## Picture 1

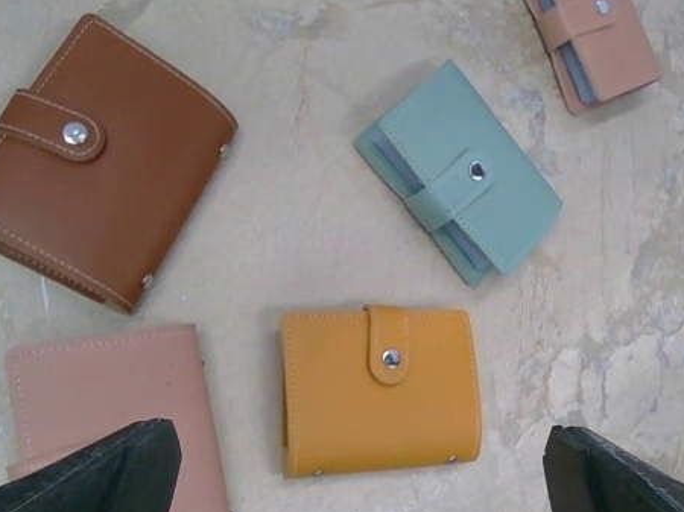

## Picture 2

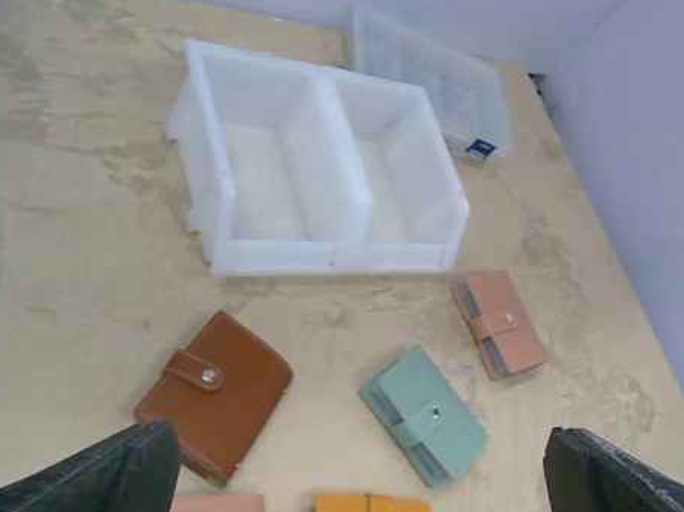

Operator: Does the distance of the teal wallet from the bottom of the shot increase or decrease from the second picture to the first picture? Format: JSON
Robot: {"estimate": "increase"}
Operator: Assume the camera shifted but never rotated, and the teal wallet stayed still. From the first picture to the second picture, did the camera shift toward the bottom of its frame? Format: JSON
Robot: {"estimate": "no"}
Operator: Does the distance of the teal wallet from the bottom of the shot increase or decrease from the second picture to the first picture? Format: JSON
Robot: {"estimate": "increase"}
